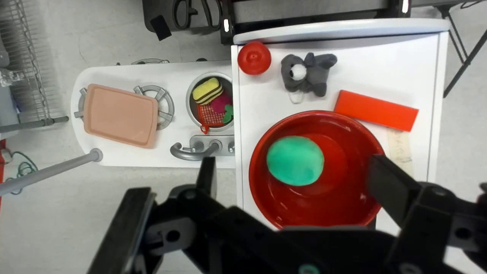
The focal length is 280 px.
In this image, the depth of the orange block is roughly 34.5 cm.
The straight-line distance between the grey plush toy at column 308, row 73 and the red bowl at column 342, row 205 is 17.0 cm.
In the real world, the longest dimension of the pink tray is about 22.7 cm.
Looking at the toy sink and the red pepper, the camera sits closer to the red pepper.
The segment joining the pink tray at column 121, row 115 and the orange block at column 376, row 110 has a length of 68.7 cm.
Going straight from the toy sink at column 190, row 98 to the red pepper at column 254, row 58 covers 48.6 cm.
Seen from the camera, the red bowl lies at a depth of 35.2 cm.
